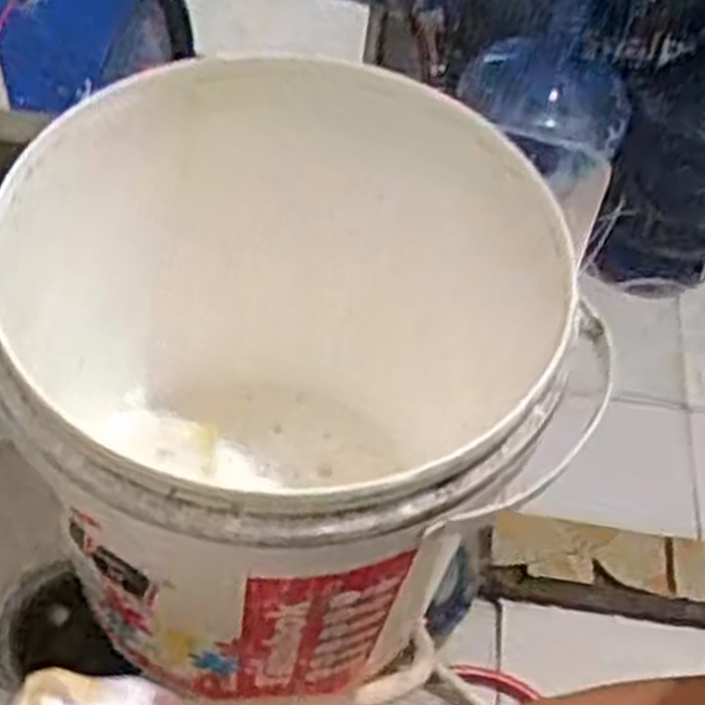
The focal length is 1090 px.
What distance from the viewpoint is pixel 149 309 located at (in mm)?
779

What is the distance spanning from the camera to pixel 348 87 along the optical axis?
0.648 meters

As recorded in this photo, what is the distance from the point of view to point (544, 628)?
5.214 feet

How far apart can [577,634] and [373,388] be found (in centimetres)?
88.0

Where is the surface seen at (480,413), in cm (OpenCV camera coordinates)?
(10.0, 5.0, 88.3)

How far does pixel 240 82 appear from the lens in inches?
25.24

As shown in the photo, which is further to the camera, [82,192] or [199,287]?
[199,287]

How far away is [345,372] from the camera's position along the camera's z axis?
2.781 feet

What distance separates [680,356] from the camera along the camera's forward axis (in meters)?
1.924

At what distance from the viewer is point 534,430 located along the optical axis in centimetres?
53.6

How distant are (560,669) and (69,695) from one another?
121.0 centimetres

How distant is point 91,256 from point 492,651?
40.73 inches

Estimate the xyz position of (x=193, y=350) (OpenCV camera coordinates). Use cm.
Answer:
(-12.0, -0.1, 81.4)

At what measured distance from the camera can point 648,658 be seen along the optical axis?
1.618 m

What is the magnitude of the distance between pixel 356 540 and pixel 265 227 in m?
0.293

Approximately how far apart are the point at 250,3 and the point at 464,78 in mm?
430

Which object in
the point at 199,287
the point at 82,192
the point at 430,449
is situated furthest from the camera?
the point at 430,449

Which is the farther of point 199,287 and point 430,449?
point 430,449

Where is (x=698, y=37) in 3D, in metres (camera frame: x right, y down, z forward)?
(0.522, -0.475, 1.798)

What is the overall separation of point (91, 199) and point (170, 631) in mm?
279

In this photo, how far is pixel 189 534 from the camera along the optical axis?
19.27 inches

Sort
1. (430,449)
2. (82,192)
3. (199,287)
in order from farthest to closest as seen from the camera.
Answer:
(430,449)
(199,287)
(82,192)
